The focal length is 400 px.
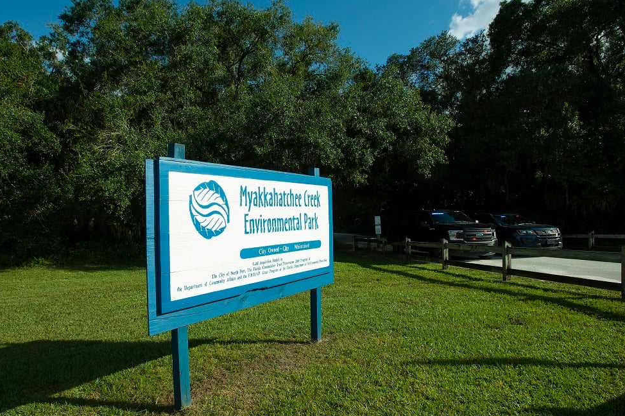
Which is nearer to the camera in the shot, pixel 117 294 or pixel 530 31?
pixel 117 294

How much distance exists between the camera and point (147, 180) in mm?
3144

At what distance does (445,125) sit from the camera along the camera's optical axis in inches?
691

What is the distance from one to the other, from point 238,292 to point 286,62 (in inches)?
697

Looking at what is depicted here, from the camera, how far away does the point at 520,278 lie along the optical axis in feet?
31.0

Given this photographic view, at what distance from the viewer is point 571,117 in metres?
17.8

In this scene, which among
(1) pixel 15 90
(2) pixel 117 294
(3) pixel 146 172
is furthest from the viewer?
(1) pixel 15 90

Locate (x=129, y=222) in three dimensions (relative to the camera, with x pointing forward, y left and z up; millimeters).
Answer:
(17192, 8091, -640)

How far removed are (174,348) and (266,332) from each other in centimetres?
241

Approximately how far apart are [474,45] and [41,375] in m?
27.1

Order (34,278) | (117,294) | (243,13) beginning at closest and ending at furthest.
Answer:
(117,294)
(34,278)
(243,13)

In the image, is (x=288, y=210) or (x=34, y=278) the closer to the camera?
(x=288, y=210)

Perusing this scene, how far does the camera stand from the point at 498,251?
933 cm

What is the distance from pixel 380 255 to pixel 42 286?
36.7 ft

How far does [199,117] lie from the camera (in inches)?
606

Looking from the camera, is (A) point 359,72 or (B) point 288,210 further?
(A) point 359,72

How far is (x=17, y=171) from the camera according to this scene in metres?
14.4

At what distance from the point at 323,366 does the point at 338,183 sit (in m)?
13.0

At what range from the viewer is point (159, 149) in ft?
44.0

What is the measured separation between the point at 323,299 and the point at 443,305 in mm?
2211

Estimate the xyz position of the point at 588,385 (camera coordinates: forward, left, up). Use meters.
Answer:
(3.78, -2.54, -1.64)

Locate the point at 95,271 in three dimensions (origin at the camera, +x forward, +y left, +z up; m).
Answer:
(13.14, 7.38, -2.15)

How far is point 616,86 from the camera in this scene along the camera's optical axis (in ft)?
59.4
